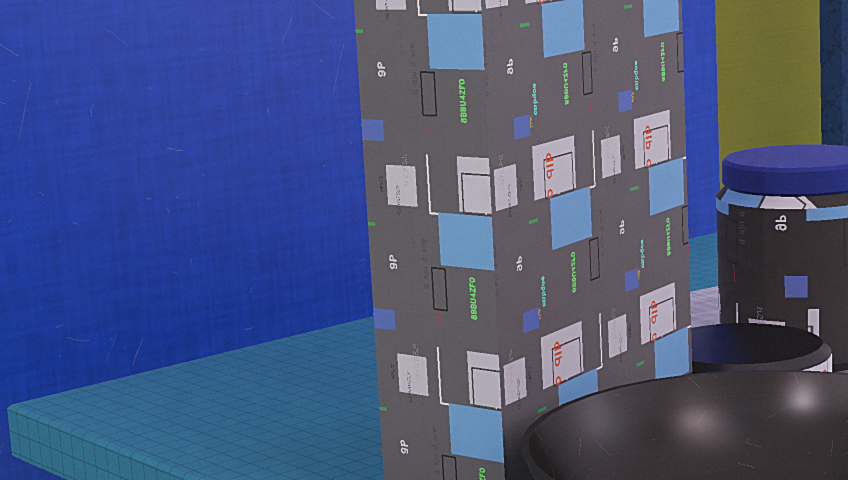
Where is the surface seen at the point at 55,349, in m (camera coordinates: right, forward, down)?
(-0.207, 1.041, 0.062)

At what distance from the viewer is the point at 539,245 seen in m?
0.741

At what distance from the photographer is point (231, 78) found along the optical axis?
43.12 inches

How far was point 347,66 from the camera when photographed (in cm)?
114.9

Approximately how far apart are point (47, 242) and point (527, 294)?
0.386 m

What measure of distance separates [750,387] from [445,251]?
0.486ft

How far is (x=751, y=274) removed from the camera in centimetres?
94.6

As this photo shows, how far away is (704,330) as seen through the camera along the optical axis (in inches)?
35.77

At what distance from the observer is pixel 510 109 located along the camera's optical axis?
718 mm

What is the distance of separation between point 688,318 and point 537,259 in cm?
13.1

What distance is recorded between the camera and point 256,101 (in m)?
1.108

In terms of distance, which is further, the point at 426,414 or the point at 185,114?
the point at 185,114

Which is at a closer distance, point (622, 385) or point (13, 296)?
point (622, 385)

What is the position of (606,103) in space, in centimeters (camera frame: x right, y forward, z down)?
(7.6, 77.4, -5.7)

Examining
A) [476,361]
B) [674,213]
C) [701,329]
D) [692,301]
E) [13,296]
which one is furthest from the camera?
[692,301]

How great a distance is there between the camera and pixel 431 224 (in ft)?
2.401

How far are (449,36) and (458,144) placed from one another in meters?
0.042
